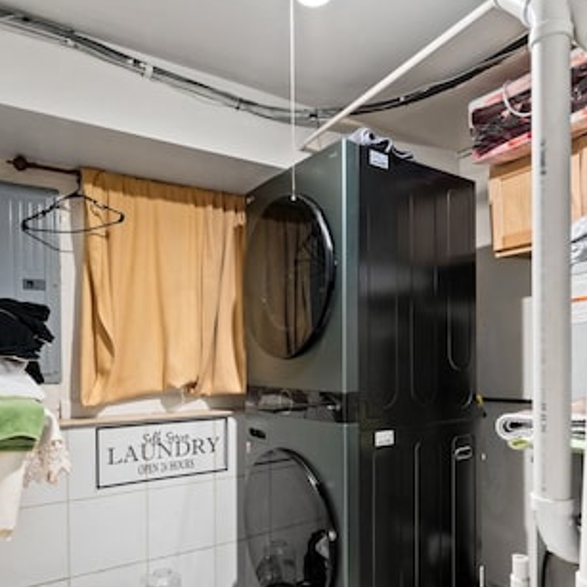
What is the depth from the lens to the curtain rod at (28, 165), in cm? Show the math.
Opposite edges: (7, 160), (79, 178)
Actual span across the view ~ 32.9 cm
Apparent span = sqrt((79 - 7)**2 + (178 - 160)**2) = 74 px
Focal length ~ 490 px
Depth = focal length * actual span / apparent span = 490 * 32.9 / 74 = 217.9 cm
